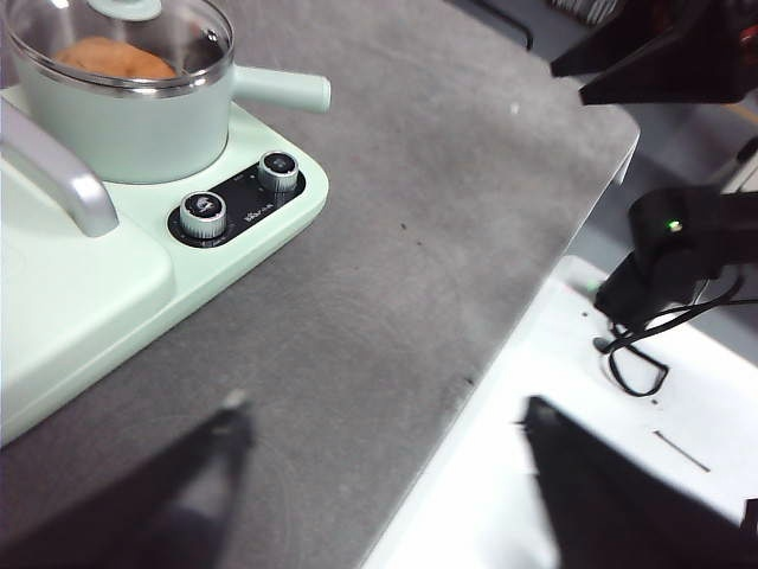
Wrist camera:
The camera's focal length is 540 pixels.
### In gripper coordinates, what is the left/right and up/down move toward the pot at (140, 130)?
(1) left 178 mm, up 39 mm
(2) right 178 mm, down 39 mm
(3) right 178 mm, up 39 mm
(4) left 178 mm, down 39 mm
1

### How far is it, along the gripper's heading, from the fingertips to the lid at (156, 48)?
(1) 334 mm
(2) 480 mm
1

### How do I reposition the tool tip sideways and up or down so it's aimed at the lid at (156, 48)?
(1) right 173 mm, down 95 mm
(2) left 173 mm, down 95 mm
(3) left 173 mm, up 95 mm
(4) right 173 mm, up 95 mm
3

